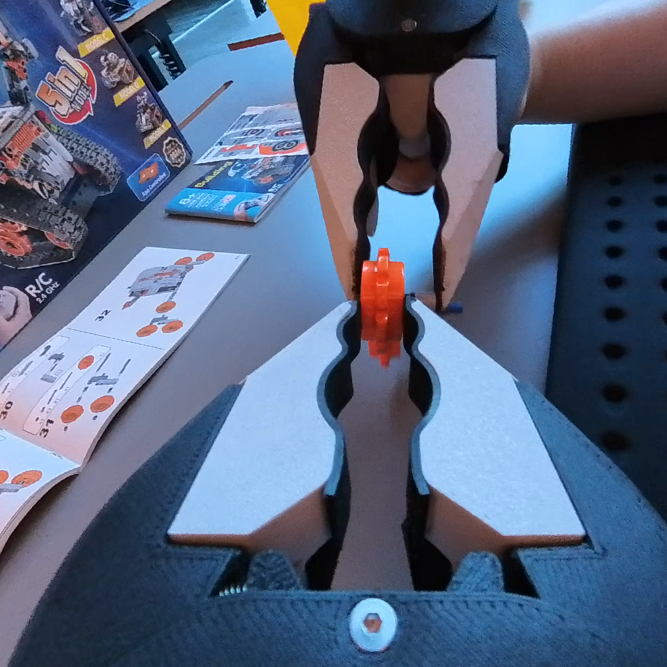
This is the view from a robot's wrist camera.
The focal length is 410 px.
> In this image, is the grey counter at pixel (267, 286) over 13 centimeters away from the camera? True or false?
True
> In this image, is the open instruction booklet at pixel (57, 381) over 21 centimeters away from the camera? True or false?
True
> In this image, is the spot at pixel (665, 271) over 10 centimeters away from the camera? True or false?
True
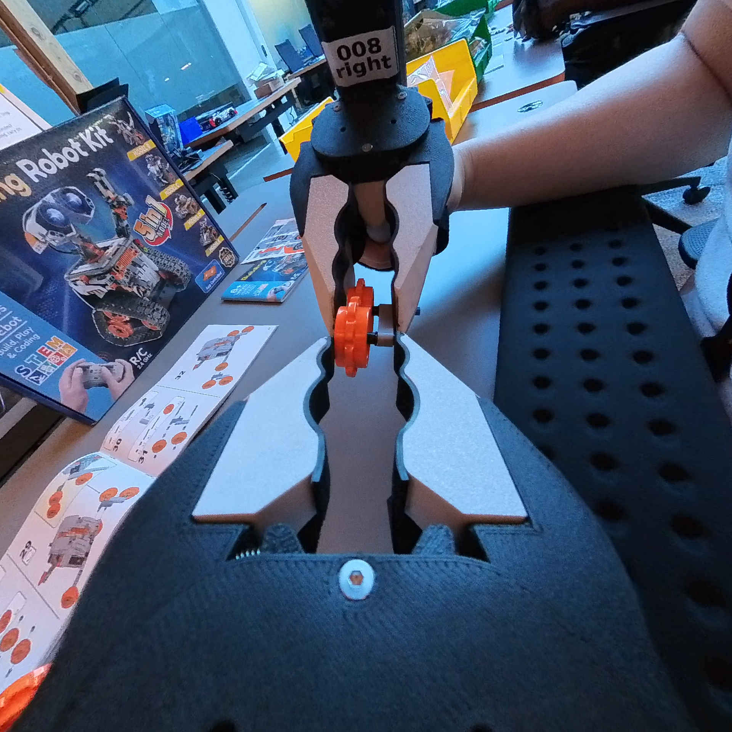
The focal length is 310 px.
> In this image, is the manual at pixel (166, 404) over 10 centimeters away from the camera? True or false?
True
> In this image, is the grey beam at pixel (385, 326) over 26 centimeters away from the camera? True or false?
False
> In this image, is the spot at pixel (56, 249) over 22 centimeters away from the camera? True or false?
True
